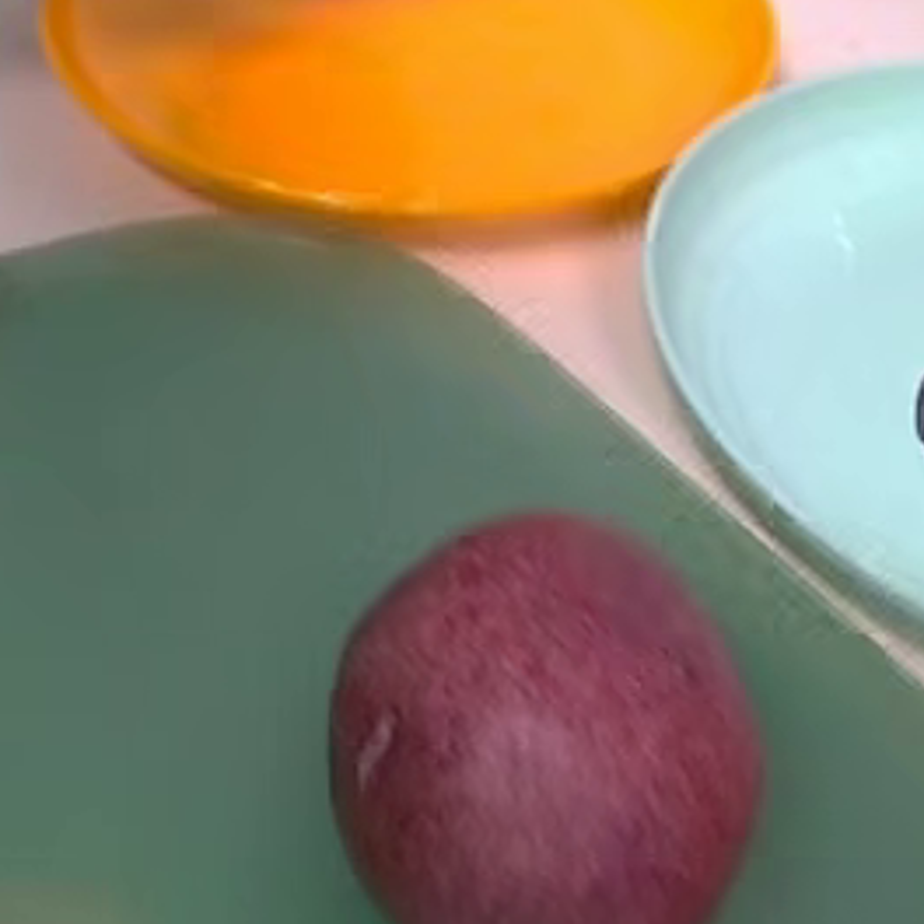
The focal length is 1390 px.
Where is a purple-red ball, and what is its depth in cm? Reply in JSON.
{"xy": [547, 740], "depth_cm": 17.1}
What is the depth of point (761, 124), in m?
0.342
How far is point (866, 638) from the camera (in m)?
0.245
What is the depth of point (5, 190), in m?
0.345
